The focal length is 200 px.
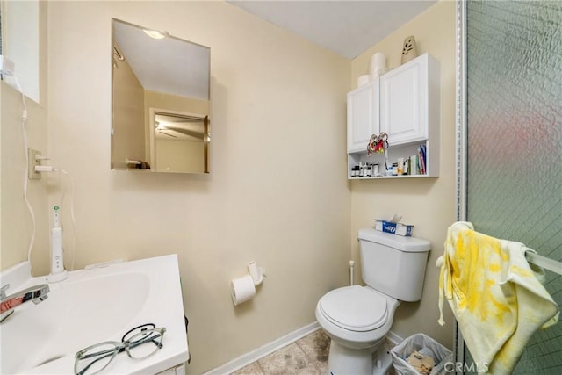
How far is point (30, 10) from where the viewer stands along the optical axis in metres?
0.81

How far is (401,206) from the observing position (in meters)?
1.46

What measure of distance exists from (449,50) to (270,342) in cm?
223

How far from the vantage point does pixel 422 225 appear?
53.0 inches

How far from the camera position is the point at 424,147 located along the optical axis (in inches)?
49.1

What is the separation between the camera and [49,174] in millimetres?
886

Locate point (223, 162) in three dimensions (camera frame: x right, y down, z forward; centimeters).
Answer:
(-36, -16, 126)

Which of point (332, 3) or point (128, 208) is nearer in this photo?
point (128, 208)

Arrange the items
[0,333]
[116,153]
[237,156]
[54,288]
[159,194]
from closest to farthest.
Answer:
[0,333], [54,288], [116,153], [159,194], [237,156]

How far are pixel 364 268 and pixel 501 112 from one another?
1131 mm

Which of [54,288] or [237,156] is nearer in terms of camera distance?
[54,288]

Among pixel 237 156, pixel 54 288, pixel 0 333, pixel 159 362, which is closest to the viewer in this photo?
pixel 159 362

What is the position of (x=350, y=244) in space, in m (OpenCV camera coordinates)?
(0.63, 0.52, 1.83)

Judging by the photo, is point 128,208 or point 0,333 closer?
point 0,333

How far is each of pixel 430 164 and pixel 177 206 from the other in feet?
4.95

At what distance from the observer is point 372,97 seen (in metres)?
1.44

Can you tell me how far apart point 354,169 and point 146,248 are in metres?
1.54

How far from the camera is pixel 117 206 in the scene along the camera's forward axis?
997 millimetres

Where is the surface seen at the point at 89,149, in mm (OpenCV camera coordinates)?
(-892, -176, 937)

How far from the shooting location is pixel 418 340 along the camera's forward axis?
1219 millimetres

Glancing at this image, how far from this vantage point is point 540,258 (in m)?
0.55

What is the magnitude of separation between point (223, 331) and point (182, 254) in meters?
0.58

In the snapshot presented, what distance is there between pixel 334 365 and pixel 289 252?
0.69 meters
